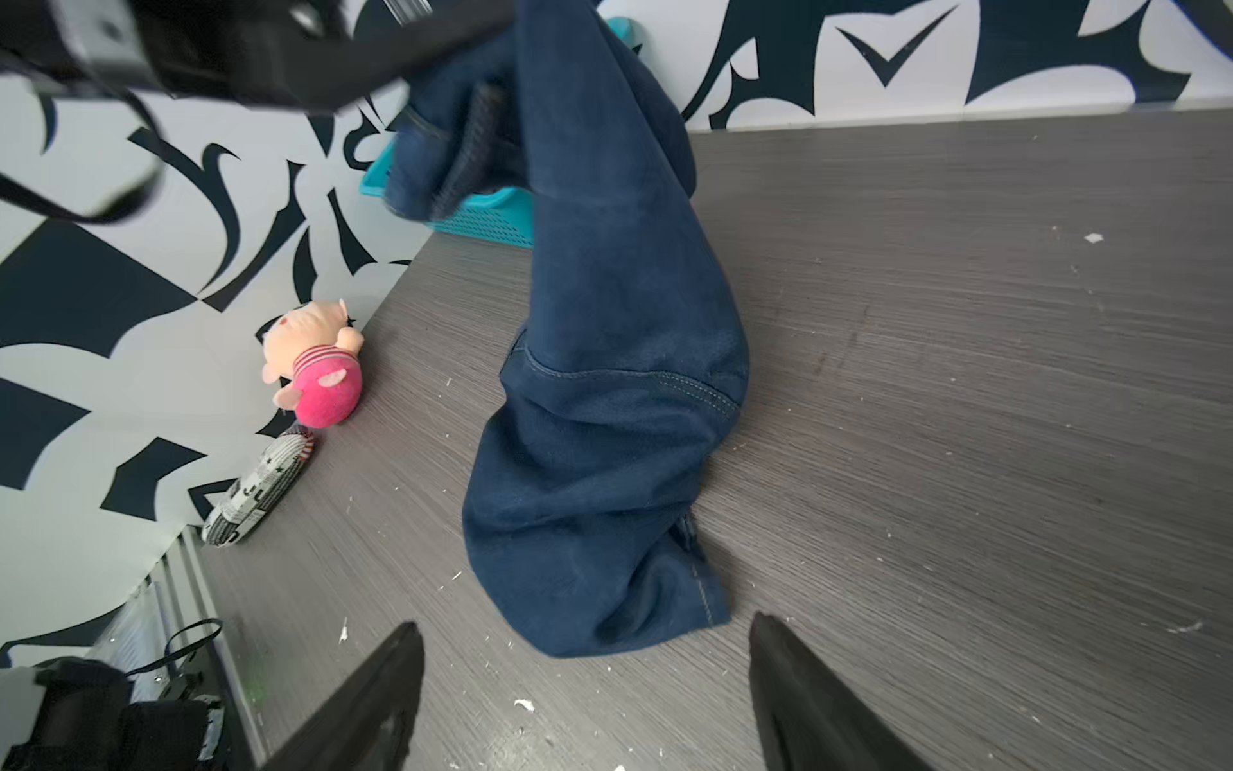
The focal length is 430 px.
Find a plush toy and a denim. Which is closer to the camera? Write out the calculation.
Plush toy: at (310, 346), depth: about 53.8 cm
Denim: at (627, 365), depth: about 22.7 cm
Depths: 22.7 < 53.8
Answer: denim
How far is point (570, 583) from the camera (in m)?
0.248
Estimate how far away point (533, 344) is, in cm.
21.7
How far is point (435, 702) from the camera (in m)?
0.323
